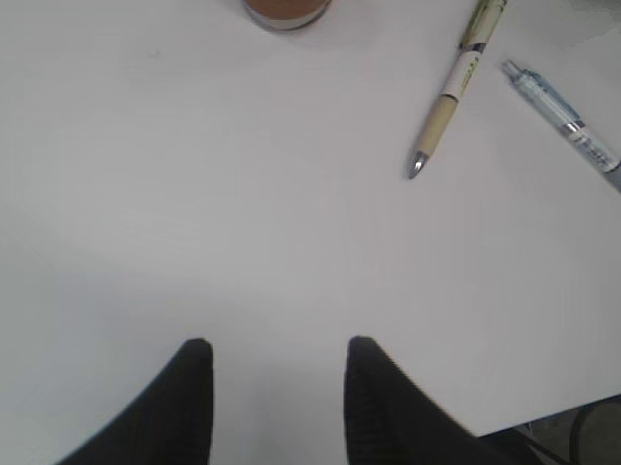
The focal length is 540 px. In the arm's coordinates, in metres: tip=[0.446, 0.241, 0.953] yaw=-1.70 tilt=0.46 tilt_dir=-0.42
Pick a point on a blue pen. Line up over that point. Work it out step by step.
Blue pen: pixel (568, 124)
Going straight down, the gripper lands at: (228, 314)
Offset right in the picture ≈ 0.213 m
Offset up in the picture ≈ 0.118 m
Picture right, in the arm's axes = (cos(yaw), sin(yaw)) = (cos(-1.70), sin(-1.70)) = (-0.129, -0.992)
Picture up, in the arm's axes = (-sin(yaw), cos(yaw)) = (0.992, -0.129)
Move = offset right × picture right + offset up × picture up = 0.213 × (-0.129, -0.992) + 0.118 × (0.992, -0.129) = (0.090, -0.227) m
Target = tip + move = (0.446, 0.241) + (0.090, -0.227) = (0.536, 0.014) m
Distance to move = √(0.090² + (-0.227)²) = 0.244 m
Lined up before the move (within 0.02 m)? 0.244 ≥ 0.02, so no
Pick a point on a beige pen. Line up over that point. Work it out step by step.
Beige pen: pixel (458, 84)
Going straight down, the gripper lands at: (228, 314)
Offset right in the picture ≈ 0.137 m
Offset up in the picture ≈ 0.139 m
Picture right, in the arm's axes = (cos(yaw), sin(yaw)) = (cos(-1.70), sin(-1.70)) = (-0.129, -0.992)
Picture up, in the arm's axes = (-sin(yaw), cos(yaw)) = (0.992, -0.129)
Move = offset right × picture right + offset up × picture up = 0.137 × (-0.129, -0.992) + 0.139 × (0.992, -0.129) = (0.120, -0.154) m
Target = tip + move = (0.446, 0.241) + (0.120, -0.154) = (0.566, 0.087) m
Distance to move = √(0.120² + (-0.154)²) = 0.195 m
Lined up before the move (within 0.02 m)? 0.195 ≥ 0.02, so no
